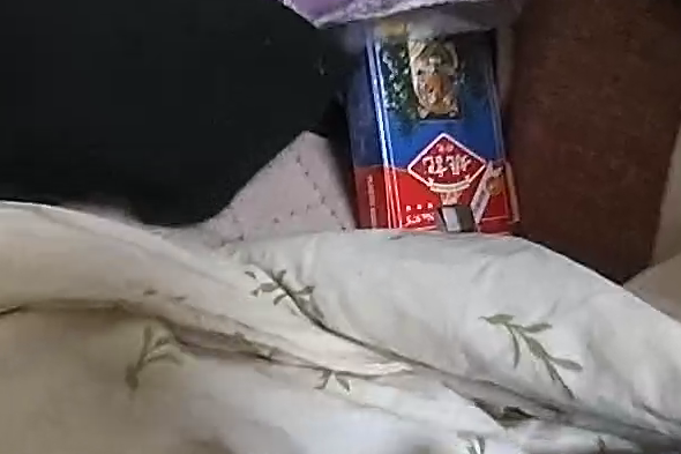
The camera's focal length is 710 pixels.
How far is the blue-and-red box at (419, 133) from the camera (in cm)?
26.9
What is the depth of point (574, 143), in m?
0.236
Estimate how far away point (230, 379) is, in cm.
15.0
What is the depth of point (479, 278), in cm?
17.0
